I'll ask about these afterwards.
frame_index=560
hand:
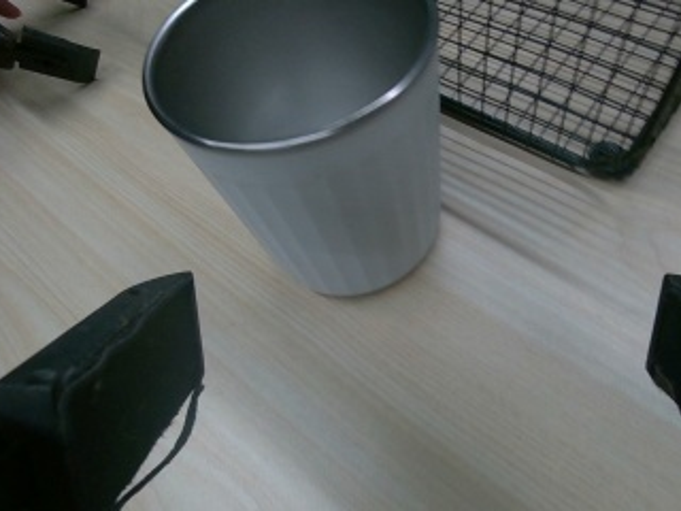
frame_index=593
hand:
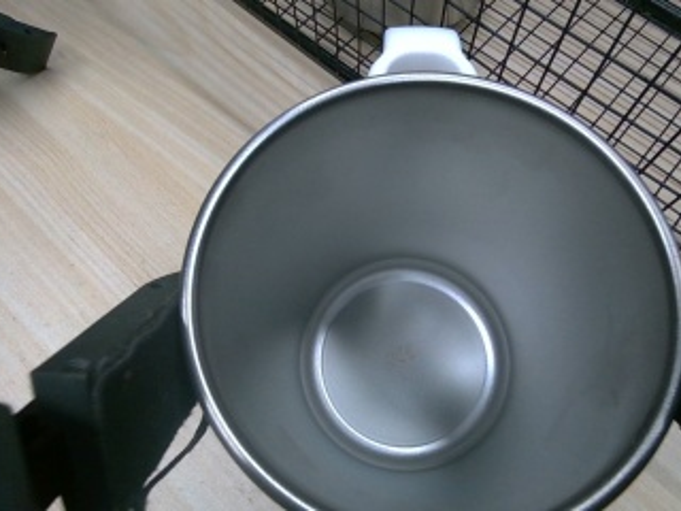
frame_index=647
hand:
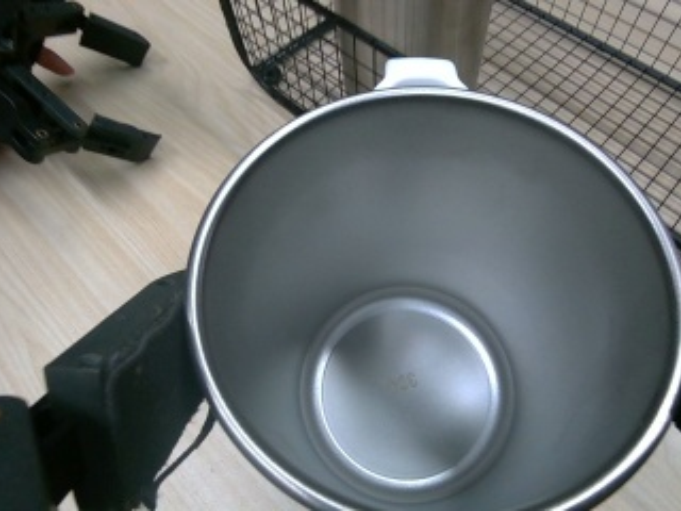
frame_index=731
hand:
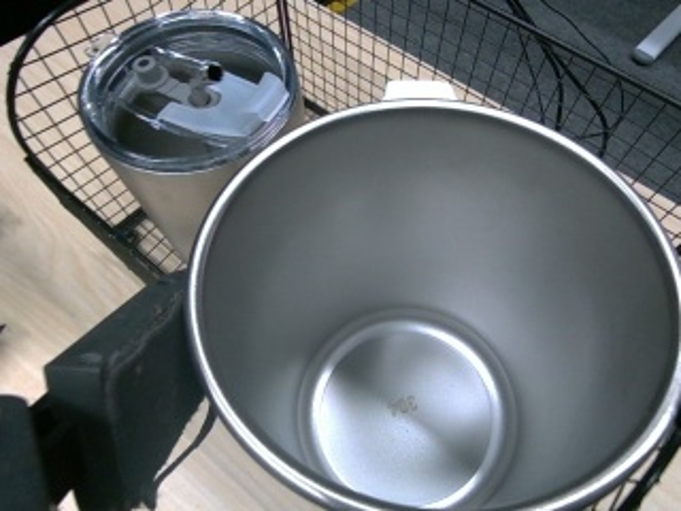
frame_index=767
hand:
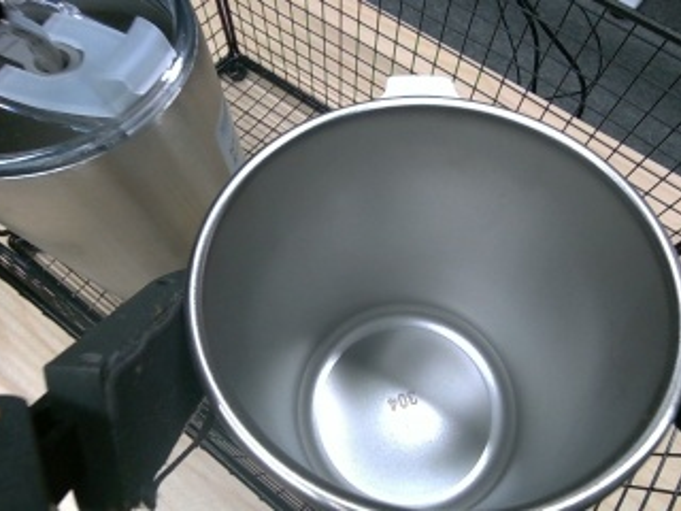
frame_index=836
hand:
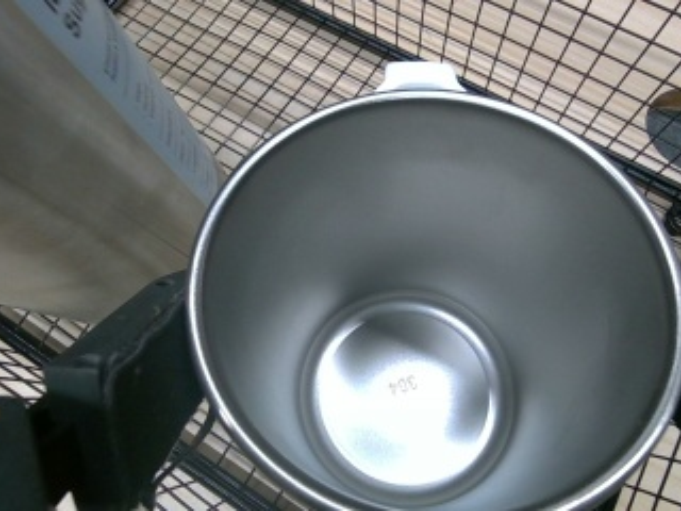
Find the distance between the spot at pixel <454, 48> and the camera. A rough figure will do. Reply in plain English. 24 cm or so.
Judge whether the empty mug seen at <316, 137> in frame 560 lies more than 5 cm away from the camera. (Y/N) Y
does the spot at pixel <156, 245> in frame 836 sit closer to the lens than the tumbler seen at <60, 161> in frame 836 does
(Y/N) N
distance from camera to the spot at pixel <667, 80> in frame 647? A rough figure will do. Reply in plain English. The depth is 31 cm.
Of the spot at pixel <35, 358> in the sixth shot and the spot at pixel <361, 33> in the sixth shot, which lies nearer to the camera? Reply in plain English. The spot at pixel <35, 358> in the sixth shot is nearer the lens.
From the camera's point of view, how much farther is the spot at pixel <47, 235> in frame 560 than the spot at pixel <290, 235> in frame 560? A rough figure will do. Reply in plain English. It's 10 cm deeper.
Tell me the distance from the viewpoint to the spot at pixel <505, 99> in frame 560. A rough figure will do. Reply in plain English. Its depth is about 24 cm.
